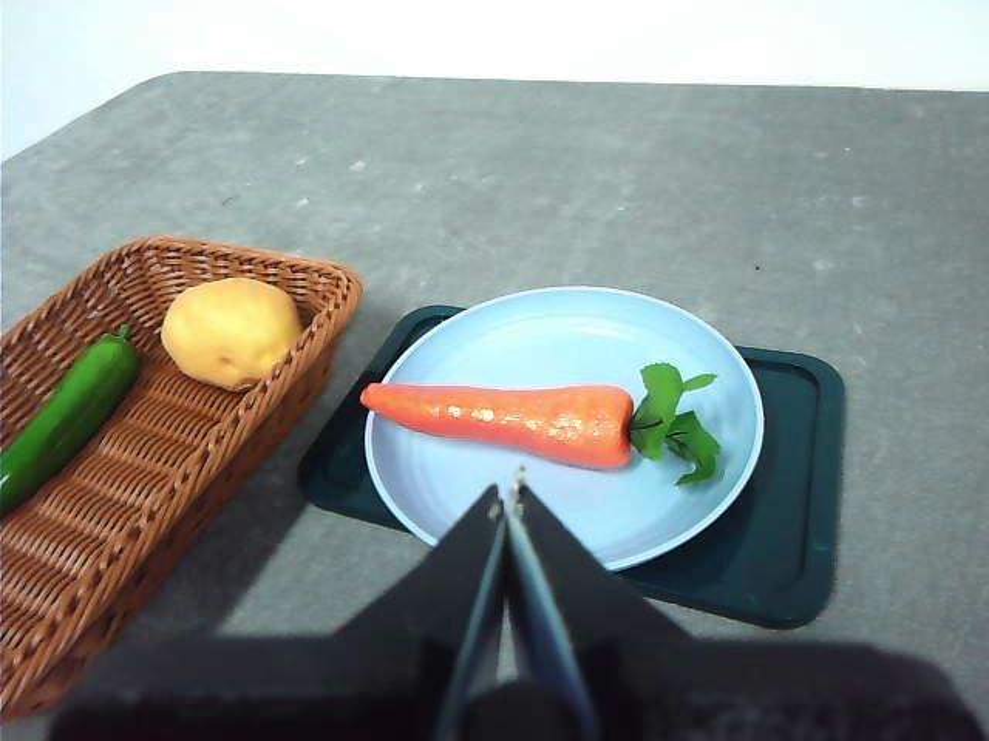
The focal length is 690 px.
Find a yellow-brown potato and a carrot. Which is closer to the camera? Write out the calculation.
Yellow-brown potato: pixel (232, 329), depth ≈ 38.6 cm
Carrot: pixel (502, 420), depth ≈ 34.3 cm
Depths: 34.3 < 38.6
Closer: carrot
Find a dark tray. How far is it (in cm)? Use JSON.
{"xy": [782, 508], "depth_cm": 32.9}
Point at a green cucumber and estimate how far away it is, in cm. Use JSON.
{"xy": [67, 414], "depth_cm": 39.7}
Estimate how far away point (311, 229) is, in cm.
59.0
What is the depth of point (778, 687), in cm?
5.3
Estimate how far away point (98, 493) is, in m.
0.387
